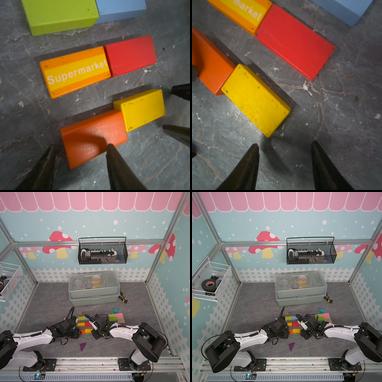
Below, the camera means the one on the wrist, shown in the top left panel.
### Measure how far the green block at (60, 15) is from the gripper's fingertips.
4.3 inches

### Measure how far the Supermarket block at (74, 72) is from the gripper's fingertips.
2.6 inches

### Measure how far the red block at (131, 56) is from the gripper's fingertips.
3.9 inches

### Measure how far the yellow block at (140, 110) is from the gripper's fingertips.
2.9 inches

